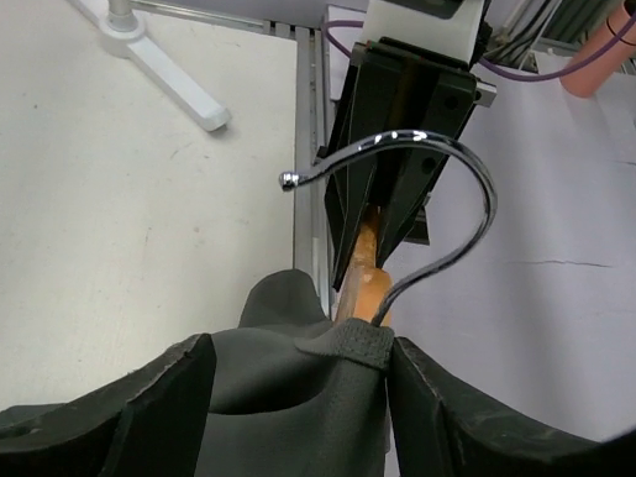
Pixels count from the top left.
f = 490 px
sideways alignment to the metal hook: right 0.051 m
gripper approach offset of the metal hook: 0.145 m
